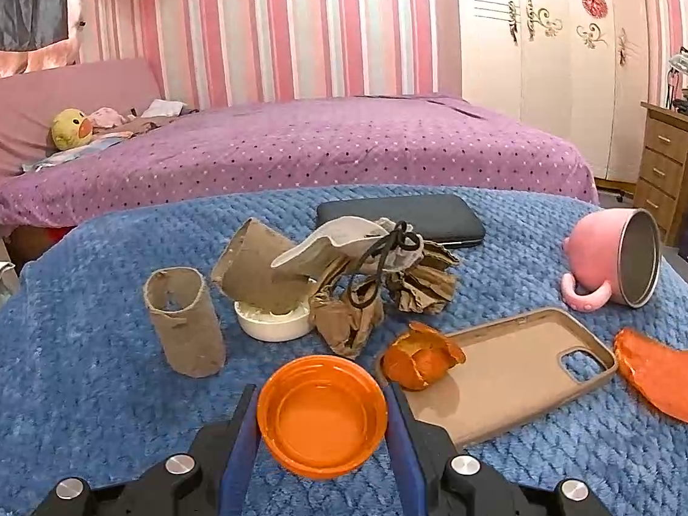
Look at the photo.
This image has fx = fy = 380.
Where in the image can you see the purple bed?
(290, 146)
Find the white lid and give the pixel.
(272, 322)
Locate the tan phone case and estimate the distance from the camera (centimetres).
(504, 384), 19.0 centimetres
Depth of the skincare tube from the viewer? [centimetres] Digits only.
not visible
